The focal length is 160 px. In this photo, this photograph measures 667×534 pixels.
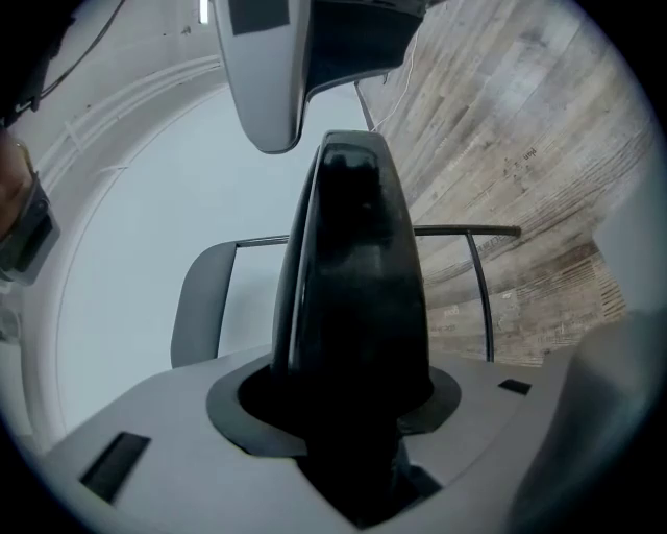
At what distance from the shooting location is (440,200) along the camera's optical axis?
45.7 cm

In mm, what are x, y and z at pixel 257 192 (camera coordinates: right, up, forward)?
(-340, 331, 638)

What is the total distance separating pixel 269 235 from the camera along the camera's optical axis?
580mm

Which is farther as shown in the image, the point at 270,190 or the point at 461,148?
the point at 270,190

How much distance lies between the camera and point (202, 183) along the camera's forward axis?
59.2cm

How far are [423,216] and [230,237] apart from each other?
0.750 metres

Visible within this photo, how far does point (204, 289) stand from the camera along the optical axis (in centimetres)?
30.6

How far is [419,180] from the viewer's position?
0.570 meters

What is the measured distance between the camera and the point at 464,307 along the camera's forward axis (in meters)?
0.343

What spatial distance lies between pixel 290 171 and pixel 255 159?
22.8cm

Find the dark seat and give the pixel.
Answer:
(359, 291)

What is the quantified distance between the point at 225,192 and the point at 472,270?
3.161 ft

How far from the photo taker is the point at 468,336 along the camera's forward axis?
315mm

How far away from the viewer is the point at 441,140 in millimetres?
417

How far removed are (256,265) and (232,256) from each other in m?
0.172

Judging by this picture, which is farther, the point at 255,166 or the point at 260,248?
the point at 255,166

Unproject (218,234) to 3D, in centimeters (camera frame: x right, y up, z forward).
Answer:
(-45.0, 12.3, 53.3)

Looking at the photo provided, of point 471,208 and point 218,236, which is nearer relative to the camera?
point 471,208
